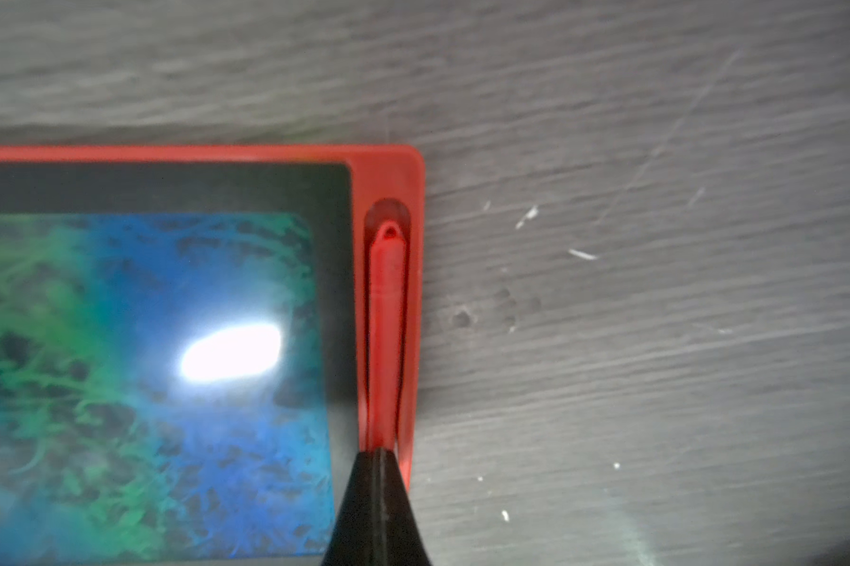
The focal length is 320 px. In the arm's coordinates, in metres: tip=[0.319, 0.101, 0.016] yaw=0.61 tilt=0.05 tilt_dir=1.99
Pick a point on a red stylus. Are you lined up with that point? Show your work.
Red stylus: pixel (384, 317)
Where the gripper would land: (386, 450)
Gap right in the picture ≈ -0.001 m
Gap up in the picture ≈ 0.048 m
Picture right, in the arm's axes = (cos(yaw), sin(yaw)) = (cos(0.61), sin(0.61)) = (0.820, 0.573)
Picture up, in the arm's axes = (-sin(yaw), cos(yaw)) = (-0.573, 0.820)
Move = gap right * picture right + gap up * picture up = -0.001 * (0.820, 0.573) + 0.048 * (-0.573, 0.820) = (-0.028, 0.039) m
Goal = tip + move = (0.319, 0.101) + (-0.028, 0.039) = (0.291, 0.140) m
Distance to move = sqrt((-0.028)^2 + 0.039^2) = 0.048 m
Lined up (within 0.02 m)? 0.048 >= 0.02, so no
